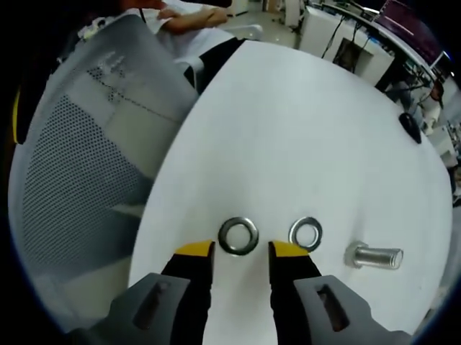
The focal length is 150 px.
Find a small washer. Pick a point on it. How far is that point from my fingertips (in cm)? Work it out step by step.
Where the fingertips would meet: pixel (241, 243), depth ≈ 12.5 cm
Small washer: pixel (238, 221), depth ≈ 13.1 cm
Forward = object depth − fingertip depth = 13.1 − 12.5 = 0.6 cm
Right of the fingertips ≈ -0.3 cm
Down from the fingertips ≈ -2.0 cm
Distance = √(forward² + right² + down²) = √(0.6² + (-0.3)² + (-2.0)²) = 2.1 cm
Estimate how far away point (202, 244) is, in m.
0.095
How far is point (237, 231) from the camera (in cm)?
12.9
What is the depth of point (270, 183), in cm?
14.3
